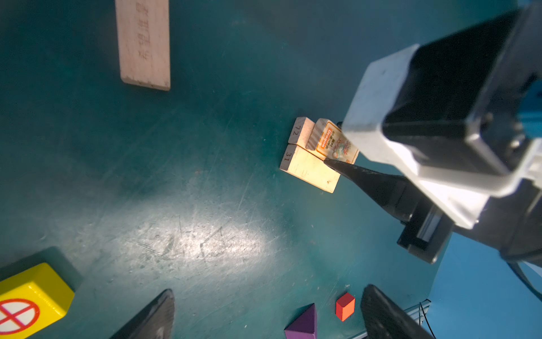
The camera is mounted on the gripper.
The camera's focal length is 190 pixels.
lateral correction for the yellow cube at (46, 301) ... left
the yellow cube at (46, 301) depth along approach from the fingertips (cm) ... 1.1
